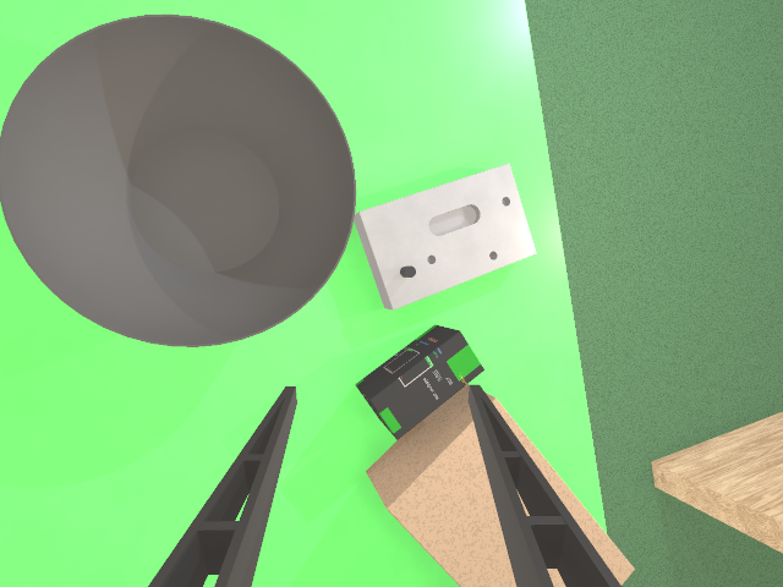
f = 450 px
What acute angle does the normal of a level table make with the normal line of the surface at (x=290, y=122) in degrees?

54 degrees

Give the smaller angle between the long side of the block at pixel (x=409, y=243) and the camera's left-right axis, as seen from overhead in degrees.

20 degrees

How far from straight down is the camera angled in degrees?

16 degrees

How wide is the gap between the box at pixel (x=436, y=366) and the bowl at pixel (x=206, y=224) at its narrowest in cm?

10 centimetres

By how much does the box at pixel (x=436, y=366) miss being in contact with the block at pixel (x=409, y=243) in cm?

3 centimetres

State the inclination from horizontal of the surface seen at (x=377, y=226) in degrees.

0 degrees

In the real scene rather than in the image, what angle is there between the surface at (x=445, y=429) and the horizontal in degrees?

90 degrees

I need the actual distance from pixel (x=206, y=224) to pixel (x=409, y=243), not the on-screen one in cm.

18 centimetres

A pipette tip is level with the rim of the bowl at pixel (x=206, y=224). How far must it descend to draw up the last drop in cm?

8 centimetres

